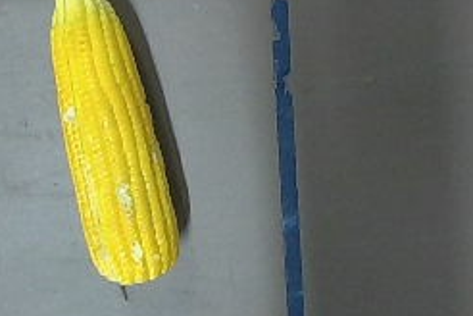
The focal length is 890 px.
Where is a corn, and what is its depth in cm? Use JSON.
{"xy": [116, 160], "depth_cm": 49.6}
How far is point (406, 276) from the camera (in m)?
0.54
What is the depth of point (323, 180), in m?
0.53
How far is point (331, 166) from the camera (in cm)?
52.5
